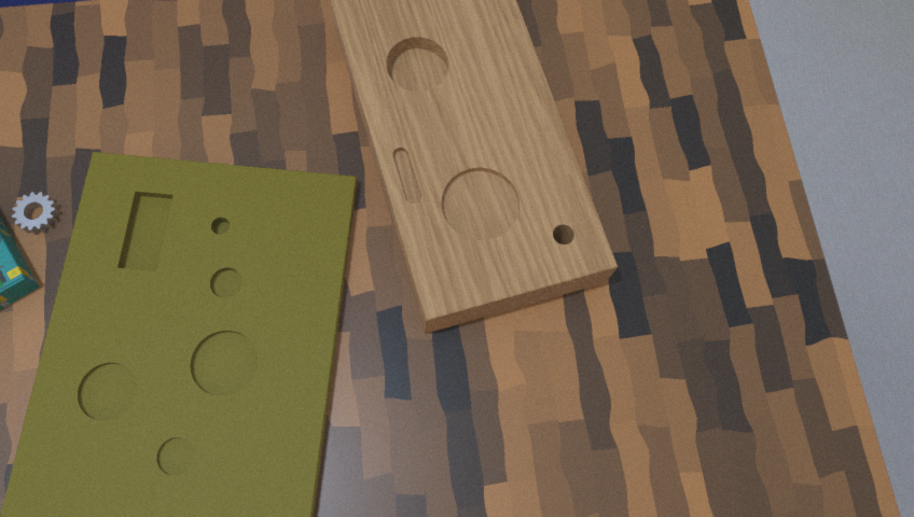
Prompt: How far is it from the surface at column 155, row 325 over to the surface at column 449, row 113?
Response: 20 centimeters.

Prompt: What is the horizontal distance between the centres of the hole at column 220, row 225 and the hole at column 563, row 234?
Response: 20 centimeters.

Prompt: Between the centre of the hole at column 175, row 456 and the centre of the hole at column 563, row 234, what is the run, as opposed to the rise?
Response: 24 centimeters.

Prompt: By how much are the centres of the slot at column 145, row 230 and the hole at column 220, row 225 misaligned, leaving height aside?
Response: 4 centimeters.

